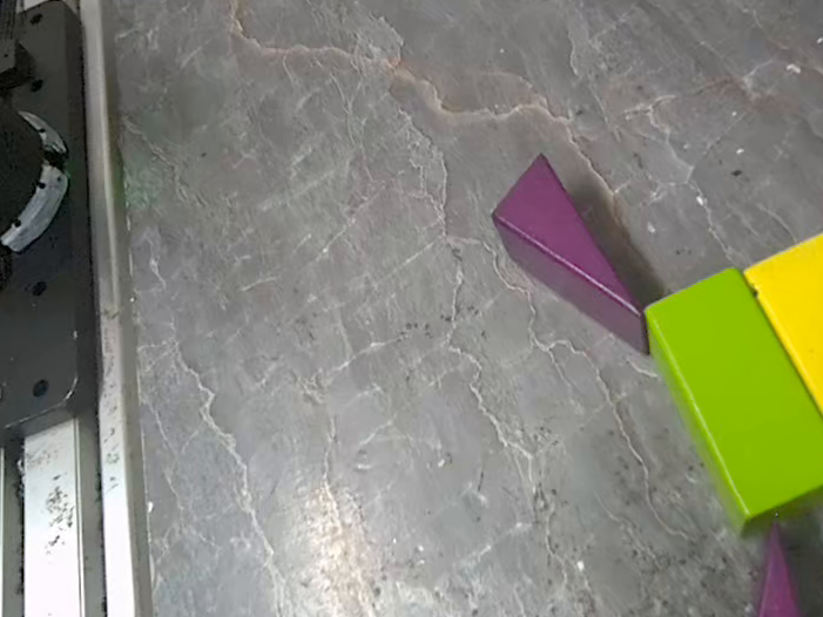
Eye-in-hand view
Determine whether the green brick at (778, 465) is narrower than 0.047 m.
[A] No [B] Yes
[B]
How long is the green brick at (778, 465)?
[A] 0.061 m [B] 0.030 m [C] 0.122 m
[A]
